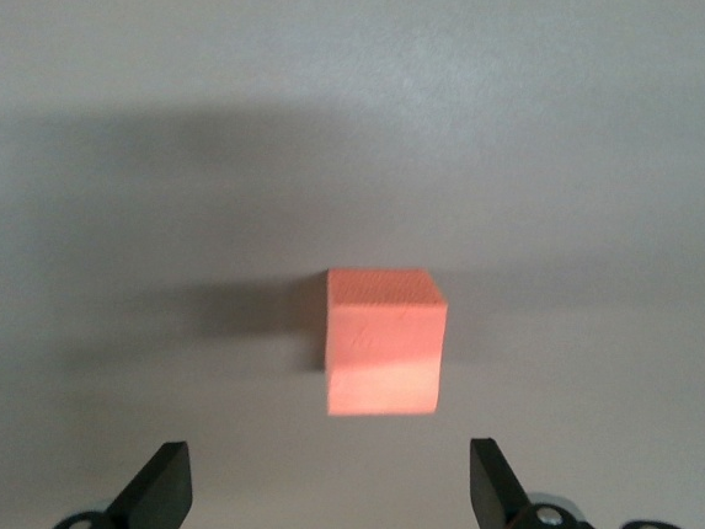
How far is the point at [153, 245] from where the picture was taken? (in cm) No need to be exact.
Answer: 27 cm
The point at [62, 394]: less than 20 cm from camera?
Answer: no
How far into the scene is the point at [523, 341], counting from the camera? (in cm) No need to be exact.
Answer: 31 cm
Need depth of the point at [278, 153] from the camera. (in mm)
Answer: 264 mm
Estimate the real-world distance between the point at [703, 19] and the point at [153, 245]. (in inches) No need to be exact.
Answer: 13 in
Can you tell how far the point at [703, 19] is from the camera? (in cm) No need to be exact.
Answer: 26 cm
